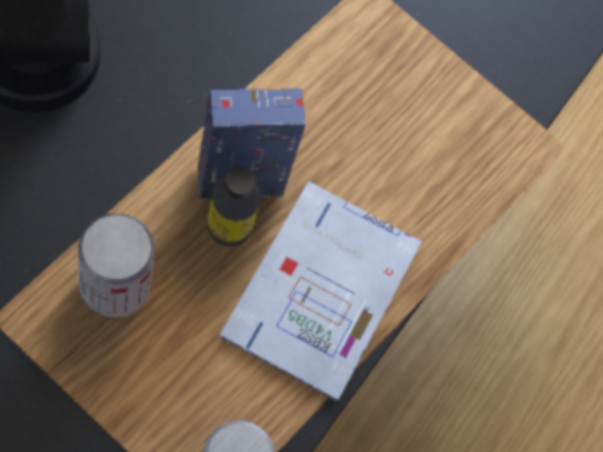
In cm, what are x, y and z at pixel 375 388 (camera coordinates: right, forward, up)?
(12.2, 219.2, -27.0)

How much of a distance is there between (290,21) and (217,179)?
25.0 centimetres

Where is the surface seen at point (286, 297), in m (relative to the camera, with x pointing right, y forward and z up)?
(-0.016, 1.384, -0.075)

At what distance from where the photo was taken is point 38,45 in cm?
134.3

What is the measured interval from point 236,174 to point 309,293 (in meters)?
0.163

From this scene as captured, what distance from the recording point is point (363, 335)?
1380 mm

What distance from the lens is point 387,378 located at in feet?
7.226

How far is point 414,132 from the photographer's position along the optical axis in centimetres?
149.2

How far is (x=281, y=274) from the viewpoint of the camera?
1.393 meters

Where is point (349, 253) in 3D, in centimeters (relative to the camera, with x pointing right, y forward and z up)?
(5.1, 141.3, -3.0)

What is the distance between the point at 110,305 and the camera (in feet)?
4.322

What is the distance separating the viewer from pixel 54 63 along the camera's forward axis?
141.0cm

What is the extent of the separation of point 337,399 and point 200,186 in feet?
0.889

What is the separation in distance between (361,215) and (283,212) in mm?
84

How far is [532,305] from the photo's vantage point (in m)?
2.291

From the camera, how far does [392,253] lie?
142.0 centimetres
